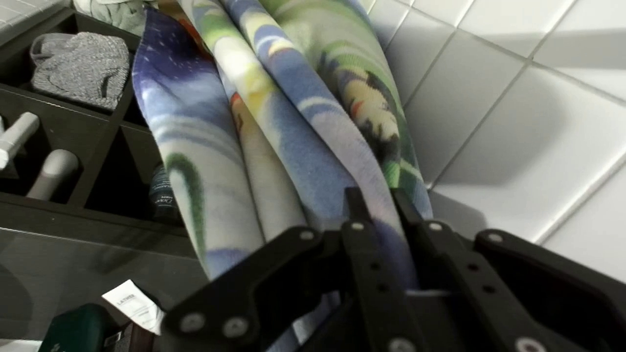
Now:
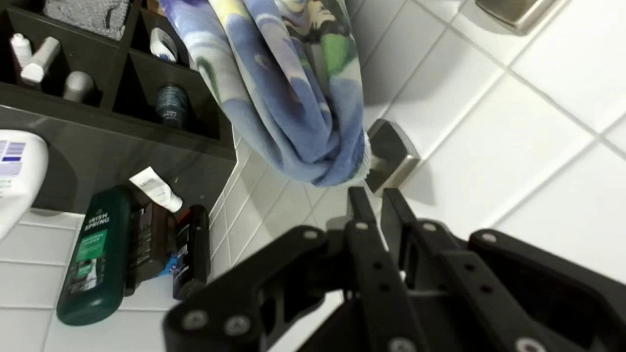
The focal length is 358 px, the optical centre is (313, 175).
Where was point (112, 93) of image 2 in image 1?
[90, 180]
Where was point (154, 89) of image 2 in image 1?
[149, 166]
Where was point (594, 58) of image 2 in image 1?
out of view
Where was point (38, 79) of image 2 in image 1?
[1, 166]
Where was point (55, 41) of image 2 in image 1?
[33, 117]
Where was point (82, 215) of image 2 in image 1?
[38, 342]
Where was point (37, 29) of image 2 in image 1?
[14, 104]
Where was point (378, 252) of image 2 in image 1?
on the gripper
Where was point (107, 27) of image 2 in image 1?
[103, 96]
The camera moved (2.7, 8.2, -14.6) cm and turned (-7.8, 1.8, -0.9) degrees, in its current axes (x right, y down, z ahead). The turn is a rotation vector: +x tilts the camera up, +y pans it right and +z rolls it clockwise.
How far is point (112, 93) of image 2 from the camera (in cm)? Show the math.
Same point in image 1: (90, 180)
Lens distortion: small
With the camera's turn undone = (90, 180) rotated by (7.8, -1.8, 0.9) degrees = (72, 127)
Disparity in x = 72 − 112 = -40 px
Pixels from centre = 72 − 313 = -241 px
Depth = (focal length × move right − pixels from centre × move ahead) ÷ disparity = (358 × 2.7 − (-241) × (-14.6)) ÷ (-40) = (966.6 − 3518.6) ÷ (-40) = -2552 ÷ (-40) = 63.8 cm
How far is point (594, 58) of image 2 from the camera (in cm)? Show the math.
Same point in image 1: out of view, so can't triangulate
Depth by eye ≈ 19.4 cm
